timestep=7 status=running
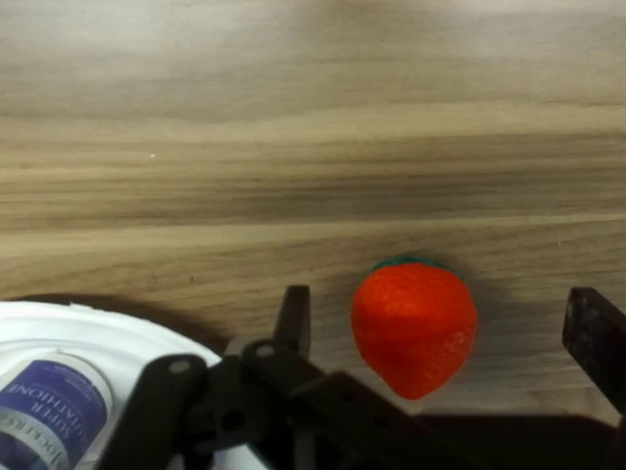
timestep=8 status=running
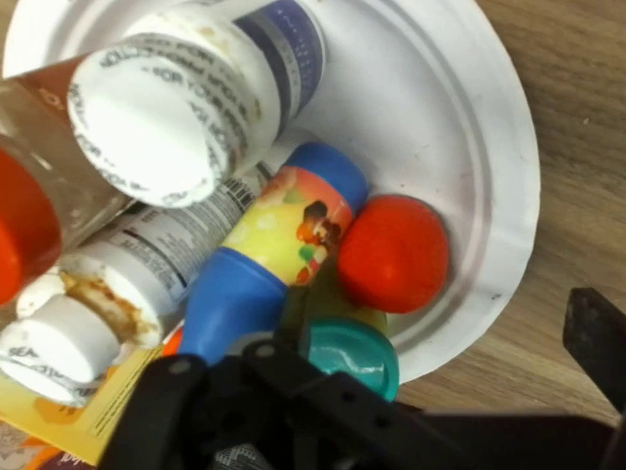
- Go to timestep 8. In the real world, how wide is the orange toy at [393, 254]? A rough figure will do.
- 4cm.
